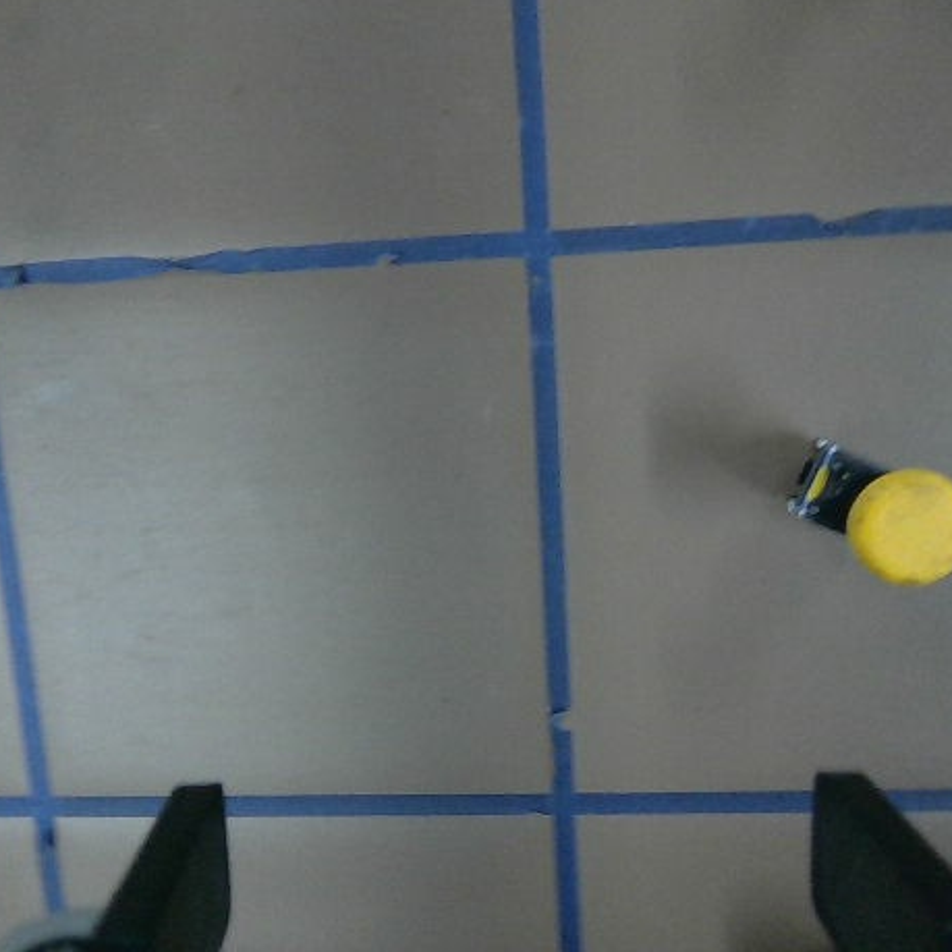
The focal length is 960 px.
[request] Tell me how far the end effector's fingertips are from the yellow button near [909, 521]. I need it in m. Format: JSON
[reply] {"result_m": 0.21}
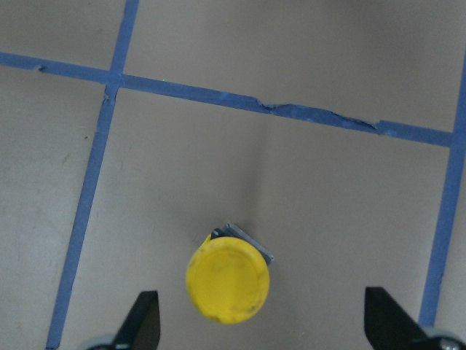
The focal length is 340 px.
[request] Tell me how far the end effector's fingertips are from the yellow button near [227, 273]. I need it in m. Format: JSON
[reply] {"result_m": 0.02}
